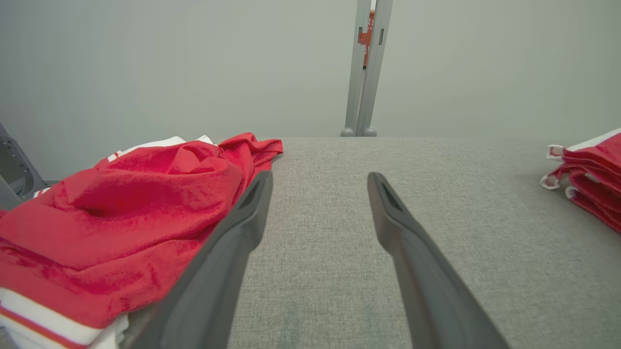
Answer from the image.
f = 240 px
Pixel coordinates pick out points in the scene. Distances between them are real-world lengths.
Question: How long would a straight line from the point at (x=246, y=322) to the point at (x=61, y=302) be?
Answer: Around 11.2 centimetres.

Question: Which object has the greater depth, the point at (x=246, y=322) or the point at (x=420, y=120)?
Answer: The point at (x=420, y=120).

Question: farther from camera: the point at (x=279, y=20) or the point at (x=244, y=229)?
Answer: The point at (x=279, y=20).

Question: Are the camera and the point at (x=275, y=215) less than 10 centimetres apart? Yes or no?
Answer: No.

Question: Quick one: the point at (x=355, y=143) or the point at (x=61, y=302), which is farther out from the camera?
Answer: The point at (x=355, y=143).

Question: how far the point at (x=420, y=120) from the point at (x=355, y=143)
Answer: Around 43.9 centimetres.

